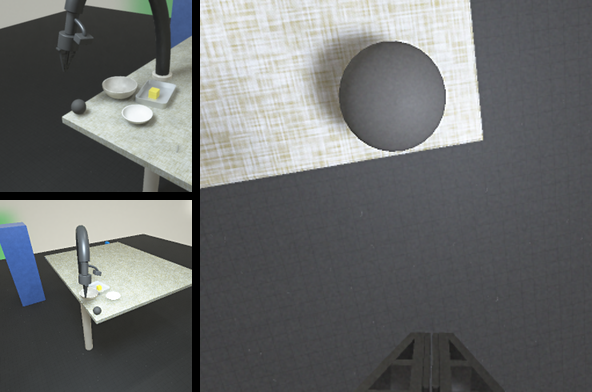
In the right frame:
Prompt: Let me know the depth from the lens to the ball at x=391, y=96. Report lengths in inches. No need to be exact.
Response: 8 inches

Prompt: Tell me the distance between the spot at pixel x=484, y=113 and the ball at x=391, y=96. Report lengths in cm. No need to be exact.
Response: 101 centimetres

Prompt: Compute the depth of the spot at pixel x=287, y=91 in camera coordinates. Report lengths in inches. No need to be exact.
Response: 10 inches

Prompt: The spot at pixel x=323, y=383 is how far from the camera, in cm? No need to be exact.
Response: 134 centimetres

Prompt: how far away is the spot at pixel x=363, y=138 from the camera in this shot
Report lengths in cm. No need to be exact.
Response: 23 centimetres

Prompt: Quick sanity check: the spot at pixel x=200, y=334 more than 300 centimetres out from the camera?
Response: No

